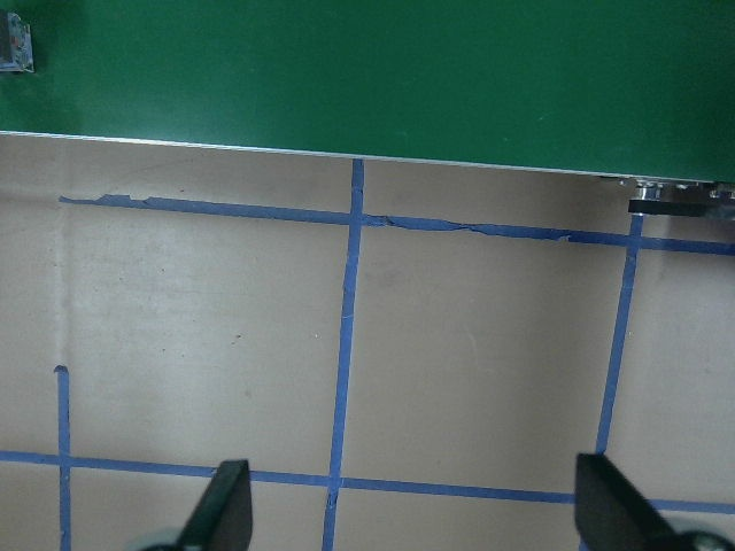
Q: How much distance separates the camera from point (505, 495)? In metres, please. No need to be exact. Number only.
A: 0.49
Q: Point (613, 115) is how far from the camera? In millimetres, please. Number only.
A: 371
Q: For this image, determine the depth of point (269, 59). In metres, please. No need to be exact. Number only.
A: 0.37
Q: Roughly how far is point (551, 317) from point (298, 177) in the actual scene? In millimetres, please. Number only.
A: 249
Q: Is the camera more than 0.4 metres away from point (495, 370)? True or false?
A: True.
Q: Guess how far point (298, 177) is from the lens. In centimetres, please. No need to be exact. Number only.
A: 45
